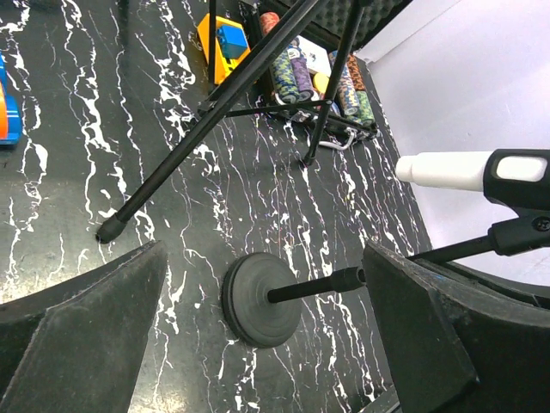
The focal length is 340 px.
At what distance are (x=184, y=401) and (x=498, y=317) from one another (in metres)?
0.328

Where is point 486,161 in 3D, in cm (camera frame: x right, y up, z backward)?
(16.3, 3.6, -24.9)

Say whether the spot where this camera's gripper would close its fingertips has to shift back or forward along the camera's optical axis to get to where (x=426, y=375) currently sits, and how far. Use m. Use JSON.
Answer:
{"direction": "back", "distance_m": 0.058}

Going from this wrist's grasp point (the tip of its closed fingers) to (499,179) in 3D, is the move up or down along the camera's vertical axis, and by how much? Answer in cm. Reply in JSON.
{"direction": "up", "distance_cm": 3.9}

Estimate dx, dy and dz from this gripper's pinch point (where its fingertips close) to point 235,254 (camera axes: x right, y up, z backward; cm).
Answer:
(-4.0, -3.7, -26.8)

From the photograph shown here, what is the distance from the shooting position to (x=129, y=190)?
356mm

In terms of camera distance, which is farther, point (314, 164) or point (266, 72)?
point (314, 164)

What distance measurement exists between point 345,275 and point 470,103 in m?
0.644

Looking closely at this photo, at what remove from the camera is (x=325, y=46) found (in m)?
0.702

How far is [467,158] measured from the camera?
0.863 ft

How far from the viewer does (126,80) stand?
39.8 cm

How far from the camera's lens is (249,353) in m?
0.385

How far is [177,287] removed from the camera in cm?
35.5

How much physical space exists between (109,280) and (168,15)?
49.1 centimetres

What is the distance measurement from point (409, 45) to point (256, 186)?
649 millimetres

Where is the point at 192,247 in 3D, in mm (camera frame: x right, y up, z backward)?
(-87, -43, -382)

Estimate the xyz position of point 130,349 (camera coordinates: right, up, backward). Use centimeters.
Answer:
(-4.6, -4.7, -11.2)

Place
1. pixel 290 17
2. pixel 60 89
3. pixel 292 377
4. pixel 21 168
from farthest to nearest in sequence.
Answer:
1. pixel 292 377
2. pixel 60 89
3. pixel 21 168
4. pixel 290 17

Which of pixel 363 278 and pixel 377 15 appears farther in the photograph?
pixel 377 15

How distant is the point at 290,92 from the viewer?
53.3 cm

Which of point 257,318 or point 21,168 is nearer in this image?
point 21,168

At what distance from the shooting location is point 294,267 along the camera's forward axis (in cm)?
47.6

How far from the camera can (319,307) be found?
18.92 inches

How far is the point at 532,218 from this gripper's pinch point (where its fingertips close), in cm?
19.1

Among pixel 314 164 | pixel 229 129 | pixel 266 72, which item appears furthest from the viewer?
pixel 314 164

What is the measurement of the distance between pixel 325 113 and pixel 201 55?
206 mm

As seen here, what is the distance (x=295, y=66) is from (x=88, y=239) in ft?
1.430
